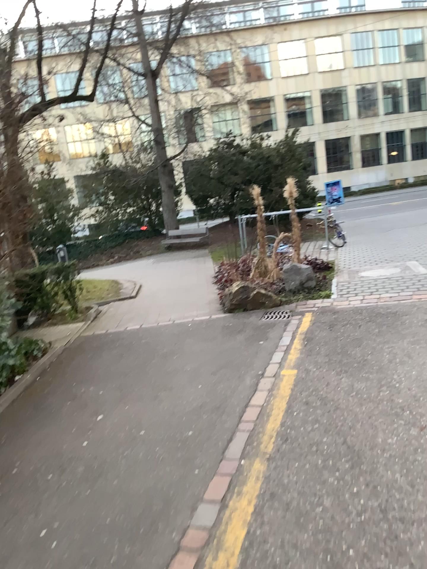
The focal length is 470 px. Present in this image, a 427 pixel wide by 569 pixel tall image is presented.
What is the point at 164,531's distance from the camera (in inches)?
90.3

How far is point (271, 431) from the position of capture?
3131 mm

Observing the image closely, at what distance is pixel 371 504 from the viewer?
7.36 ft

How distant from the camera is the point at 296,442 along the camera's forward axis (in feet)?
9.64

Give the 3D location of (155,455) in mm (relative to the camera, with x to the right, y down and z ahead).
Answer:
(-362, 1133, 3008)

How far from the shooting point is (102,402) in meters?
4.01

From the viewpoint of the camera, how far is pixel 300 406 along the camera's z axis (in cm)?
344

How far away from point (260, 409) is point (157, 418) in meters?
0.77

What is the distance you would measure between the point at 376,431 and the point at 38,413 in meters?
2.67

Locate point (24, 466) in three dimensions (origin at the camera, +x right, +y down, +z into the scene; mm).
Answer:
(-1226, 1230, 3074)

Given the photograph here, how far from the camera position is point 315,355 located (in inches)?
176

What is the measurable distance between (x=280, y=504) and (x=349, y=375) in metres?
1.72

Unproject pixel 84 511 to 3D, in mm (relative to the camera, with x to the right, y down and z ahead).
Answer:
(-683, 1244, 2516)

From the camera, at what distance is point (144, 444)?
3.17 meters

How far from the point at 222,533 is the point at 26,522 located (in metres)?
1.06

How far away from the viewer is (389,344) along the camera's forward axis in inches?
175
